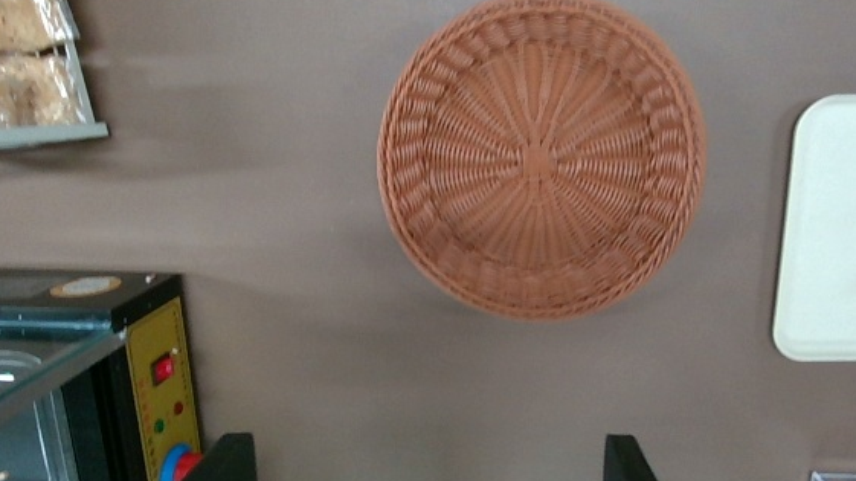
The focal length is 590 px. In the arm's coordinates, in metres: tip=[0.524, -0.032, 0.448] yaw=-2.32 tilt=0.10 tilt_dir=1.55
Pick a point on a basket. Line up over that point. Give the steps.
Basket: at (540, 165)
Spot straight below the gripper: (497, 204)
Gap right in the image ~ 0.042 m
Gap up in the image ~ 0.037 m
Image right, in the arm's axes = (cos(yaw), sin(yaw)) = (cos(-2.32), sin(-2.32)) = (-0.681, -0.732)
Image up, in the arm's axes = (-sin(yaw), cos(yaw)) = (0.732, -0.681)
Move = gap right * image right + gap up * image up = 0.042 * (-0.681, -0.732) + 0.037 * (0.732, -0.681) = (-0.002, -0.056) m
New position = tip + move = (0.524, -0.032) + (-0.002, -0.056) = (0.522, -0.088) m
Distance to move = sqrt((-0.002)**2 + (-0.056)**2) = 0.056 m
Lined up before moving (within 0.02 m)? 0.056 >= 0.02, so no
